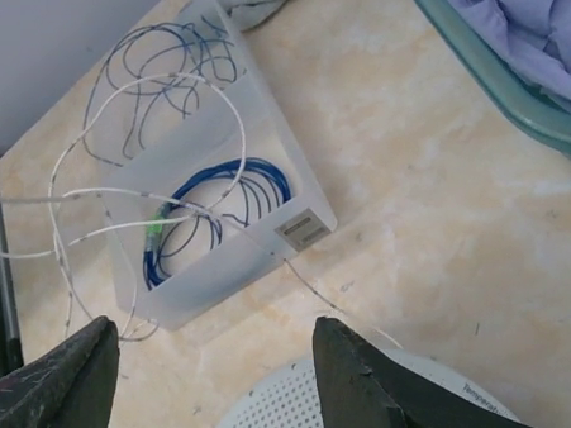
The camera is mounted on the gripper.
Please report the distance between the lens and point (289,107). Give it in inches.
~19.7 in
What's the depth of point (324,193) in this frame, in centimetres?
~43.6 cm
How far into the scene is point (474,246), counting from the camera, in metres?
~0.358 m
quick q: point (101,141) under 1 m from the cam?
yes
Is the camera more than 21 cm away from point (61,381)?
no
